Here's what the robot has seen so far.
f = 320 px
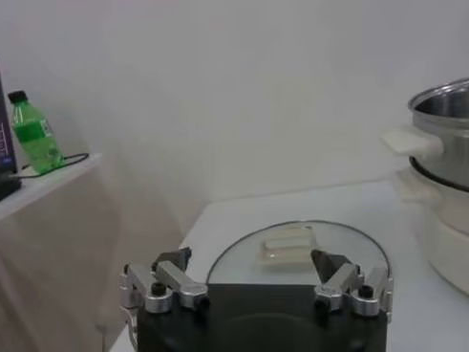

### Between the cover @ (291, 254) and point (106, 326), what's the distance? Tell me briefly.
Straight-line distance, the cover @ (291, 254) to point (106, 326): 99.8 centimeters.

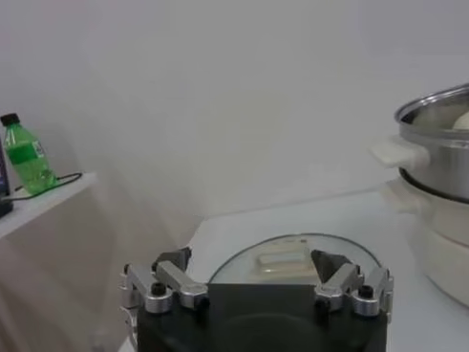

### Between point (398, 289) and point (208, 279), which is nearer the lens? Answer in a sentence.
Of point (208, 279) and point (398, 289), the shallower in depth is point (398, 289).

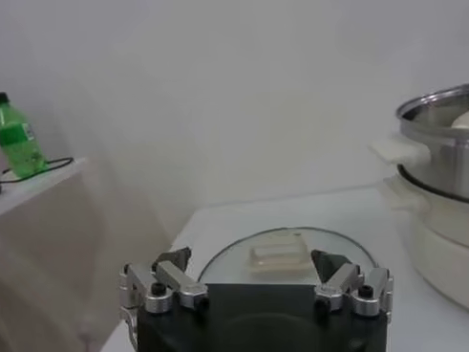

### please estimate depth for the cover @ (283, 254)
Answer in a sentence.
The camera depth at the cover @ (283, 254) is 48.8 centimeters.

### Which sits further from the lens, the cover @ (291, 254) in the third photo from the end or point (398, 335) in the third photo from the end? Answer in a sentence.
Of point (398, 335) in the third photo from the end and the cover @ (291, 254) in the third photo from the end, the one farther from the camera is the cover @ (291, 254) in the third photo from the end.

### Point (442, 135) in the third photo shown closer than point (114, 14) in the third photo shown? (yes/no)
Yes.

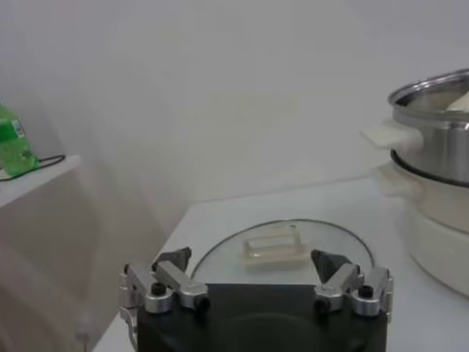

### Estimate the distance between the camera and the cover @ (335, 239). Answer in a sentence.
From the viewpoint of this photo, the cover @ (335, 239) is 52.2 centimeters away.

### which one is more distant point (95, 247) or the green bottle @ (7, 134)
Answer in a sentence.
From the camera's viewpoint, the farther of point (95, 247) and the green bottle @ (7, 134) is point (95, 247).

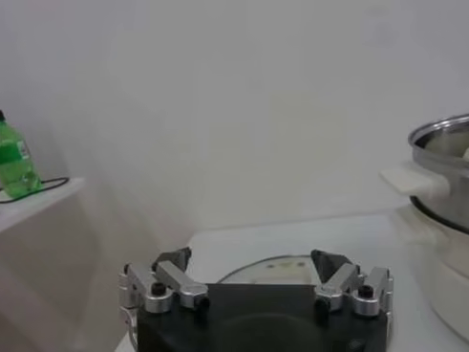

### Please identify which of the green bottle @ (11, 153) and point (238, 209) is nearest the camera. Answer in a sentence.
The nearer to the camera, of the green bottle @ (11, 153) and point (238, 209), is the green bottle @ (11, 153).

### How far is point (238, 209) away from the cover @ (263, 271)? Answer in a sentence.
Between point (238, 209) and the cover @ (263, 271), the distance is 23.4 centimeters.

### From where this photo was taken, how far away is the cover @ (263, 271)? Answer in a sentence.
The cover @ (263, 271) appears at a camera distance of 54.1 centimeters.

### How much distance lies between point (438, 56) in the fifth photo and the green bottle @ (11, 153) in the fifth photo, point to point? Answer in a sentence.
The distance from point (438, 56) in the fifth photo to the green bottle @ (11, 153) in the fifth photo is 81.1 centimeters.

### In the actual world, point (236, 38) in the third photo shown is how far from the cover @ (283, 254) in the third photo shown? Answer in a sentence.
The actual distance between point (236, 38) in the third photo shown and the cover @ (283, 254) in the third photo shown is close to 44.8 centimeters.

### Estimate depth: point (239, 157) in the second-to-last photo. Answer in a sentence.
Point (239, 157) in the second-to-last photo lies at roughly 75.2 centimeters from the camera.

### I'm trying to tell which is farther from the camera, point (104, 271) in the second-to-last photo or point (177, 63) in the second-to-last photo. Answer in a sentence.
Of point (104, 271) in the second-to-last photo and point (177, 63) in the second-to-last photo, the more remote from the camera is point (104, 271) in the second-to-last photo.

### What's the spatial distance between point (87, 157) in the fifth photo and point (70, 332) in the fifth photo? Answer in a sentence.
From point (87, 157) in the fifth photo to point (70, 332) in the fifth photo it is 63.2 centimeters.

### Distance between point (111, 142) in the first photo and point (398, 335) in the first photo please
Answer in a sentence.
Point (111, 142) in the first photo and point (398, 335) in the first photo sit about 76.8 centimeters from each other.

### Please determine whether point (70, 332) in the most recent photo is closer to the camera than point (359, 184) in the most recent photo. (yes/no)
No.

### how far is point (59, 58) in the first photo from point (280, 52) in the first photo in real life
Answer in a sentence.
Point (280, 52) in the first photo and point (59, 58) in the first photo are 55.1 centimeters apart.

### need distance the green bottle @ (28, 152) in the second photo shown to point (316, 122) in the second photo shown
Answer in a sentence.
A string stretched from the green bottle @ (28, 152) in the second photo shown to point (316, 122) in the second photo shown would measure 59.9 centimeters.

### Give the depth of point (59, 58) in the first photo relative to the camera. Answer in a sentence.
From the lens, point (59, 58) in the first photo is about 79.0 centimeters away.

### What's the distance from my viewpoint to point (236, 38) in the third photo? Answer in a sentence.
The depth of point (236, 38) in the third photo is 65.9 centimeters.

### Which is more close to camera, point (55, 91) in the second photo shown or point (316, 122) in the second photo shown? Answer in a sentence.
Between point (55, 91) in the second photo shown and point (316, 122) in the second photo shown, the one closer to the camera is point (316, 122) in the second photo shown.

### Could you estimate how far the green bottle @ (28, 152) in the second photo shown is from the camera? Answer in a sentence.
The camera sees the green bottle @ (28, 152) in the second photo shown at a depth of 63.3 centimeters.

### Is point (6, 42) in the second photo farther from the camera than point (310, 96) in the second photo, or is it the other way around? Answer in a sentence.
Between point (6, 42) in the second photo and point (310, 96) in the second photo, the one lying at greater depth is point (6, 42) in the second photo.

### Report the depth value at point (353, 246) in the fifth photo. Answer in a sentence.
By my estimate, point (353, 246) in the fifth photo is 58.0 centimeters from the camera.

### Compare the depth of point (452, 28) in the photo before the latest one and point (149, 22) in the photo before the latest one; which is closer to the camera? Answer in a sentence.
Depth-wise, of point (452, 28) in the photo before the latest one and point (149, 22) in the photo before the latest one, the nearer is point (452, 28) in the photo before the latest one.

